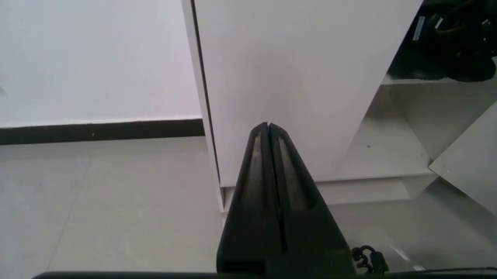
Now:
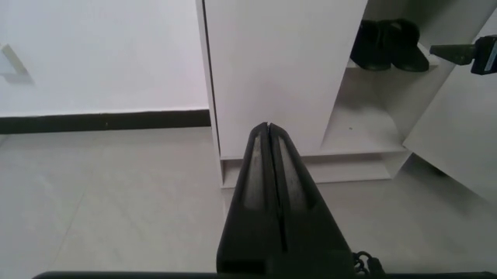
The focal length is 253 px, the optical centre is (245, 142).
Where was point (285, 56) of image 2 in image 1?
[298, 78]
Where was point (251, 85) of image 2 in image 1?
[255, 111]
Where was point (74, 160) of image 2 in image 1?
[57, 176]
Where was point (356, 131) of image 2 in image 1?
[376, 151]
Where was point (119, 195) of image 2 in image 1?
[105, 219]
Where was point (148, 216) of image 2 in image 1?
[138, 245]
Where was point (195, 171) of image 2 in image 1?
[191, 191]
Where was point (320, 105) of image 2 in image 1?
[338, 131]
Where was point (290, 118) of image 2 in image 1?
[302, 145]
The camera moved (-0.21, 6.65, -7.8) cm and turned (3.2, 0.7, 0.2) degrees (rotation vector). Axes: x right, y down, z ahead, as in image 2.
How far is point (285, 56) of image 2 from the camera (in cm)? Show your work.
Same point in image 1: (298, 78)
Lens distortion: small
With the camera's turn undone = (298, 78) rotated by (-3.2, -0.7, -0.2) degrees = (294, 93)
Disparity in y = 93 - 56 = 37 px
Pixels from centre = 93 - 142 = -49 px
Depth = (focal length × move down - pixels from centre × move ahead) / disparity = (253 × 6.65 - (-49) × (-7.8)) / 37 = (1682.45 - 382.2) / 37 = 1300.25 / 37 = 35.1 cm
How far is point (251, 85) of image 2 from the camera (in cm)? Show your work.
Same point in image 1: (255, 111)
Lens distortion: small
With the camera's turn undone = (255, 111) rotated by (-3.2, -0.7, -0.2) degrees = (252, 125)
Disparity in y = 125 - 85 = 40 px
Pixels from centre = 125 - 142 = -17 px
Depth = (focal length × move down - pixels from centre × move ahead) / disparity = (253 × 6.65 - (-17) × (-7.8)) / 40 = (1682.45 - 132.6) / 40 = 1549.85 / 40 = 38.7 cm
